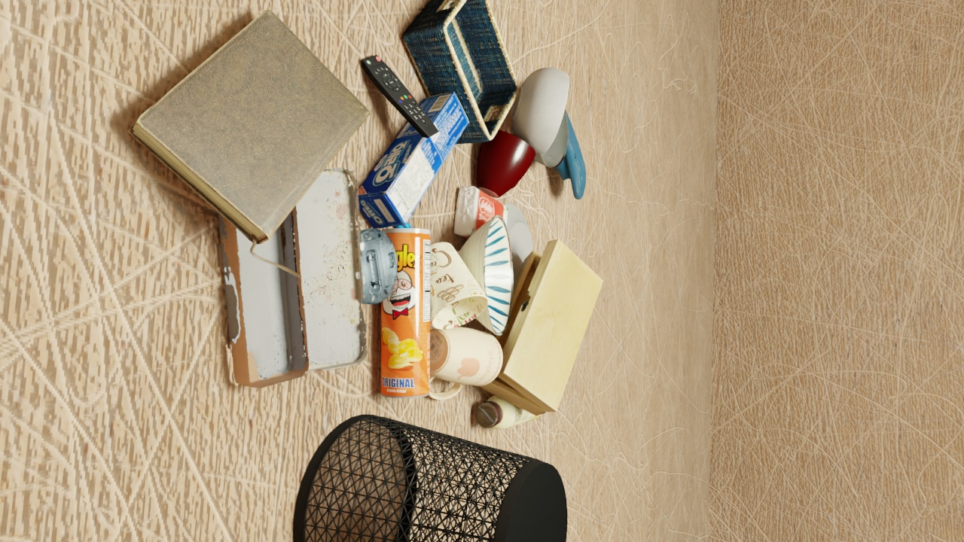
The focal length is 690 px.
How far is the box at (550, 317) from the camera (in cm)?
110.3
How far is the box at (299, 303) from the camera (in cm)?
71.3
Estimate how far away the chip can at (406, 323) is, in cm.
88.3
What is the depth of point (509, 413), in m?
1.116
